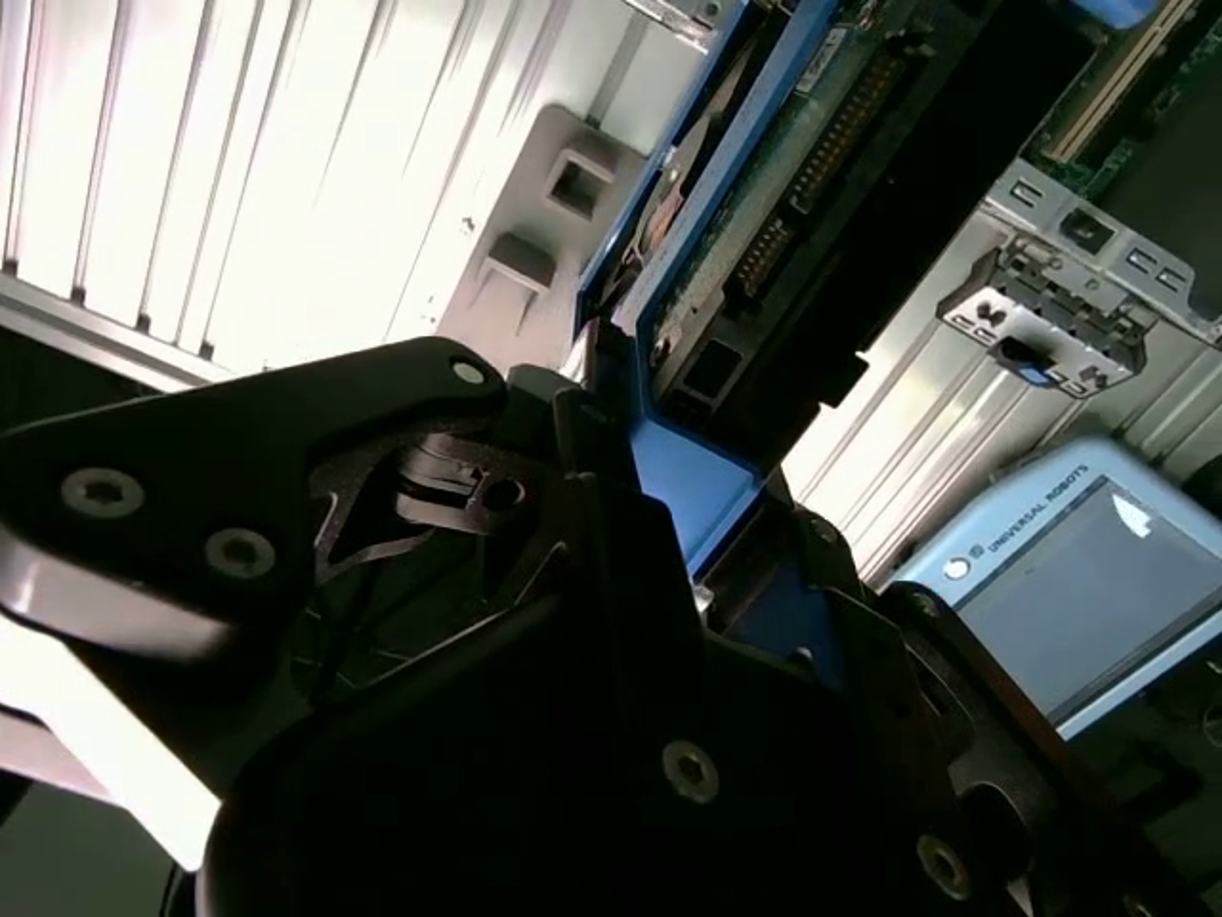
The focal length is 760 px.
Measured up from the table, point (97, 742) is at 40.2 centimetres.
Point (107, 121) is 0.0 centimetres above the table.
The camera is 44.7 centimetres above the table.
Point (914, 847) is 40.4 centimetres above the table.
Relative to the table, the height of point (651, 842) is 41.1 centimetres.
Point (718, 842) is 40.9 centimetres above the table.
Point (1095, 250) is 17.5 centimetres above the table.
